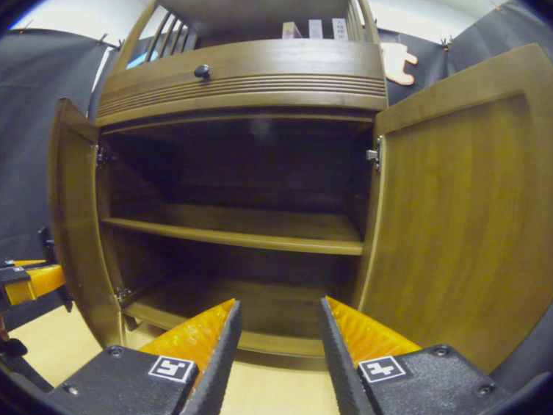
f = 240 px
The scene depth at point (x=368, y=177) is 36.2 cm.
Point (x=372, y=104) appears at a camera distance of 29.6 cm.
Measured in 3D, the distance from point (x=368, y=177) to point (x=358, y=276) is 18.9 cm.
From where the picture was taken, point (x=299, y=35) is about 54.8 cm away.
In terms of distance to the camera, between point (x=284, y=188) and point (x=439, y=329) the larger belongs to point (x=284, y=188).
In terms of distance to the camera, between point (x=358, y=276) and point (x=394, y=223) the larger belongs to point (x=358, y=276).
